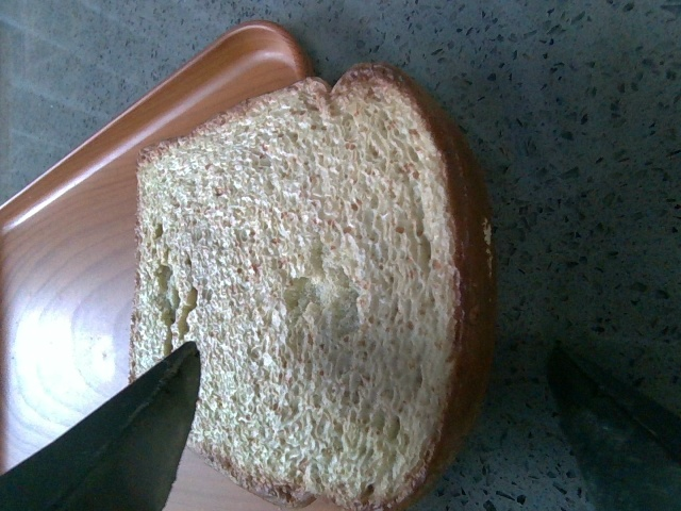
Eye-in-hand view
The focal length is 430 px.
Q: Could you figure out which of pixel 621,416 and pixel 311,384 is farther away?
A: pixel 311,384
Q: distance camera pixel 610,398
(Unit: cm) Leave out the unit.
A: 7.9
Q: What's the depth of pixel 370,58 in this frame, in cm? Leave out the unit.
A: 13.9
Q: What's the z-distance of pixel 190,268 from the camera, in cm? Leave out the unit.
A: 13.6
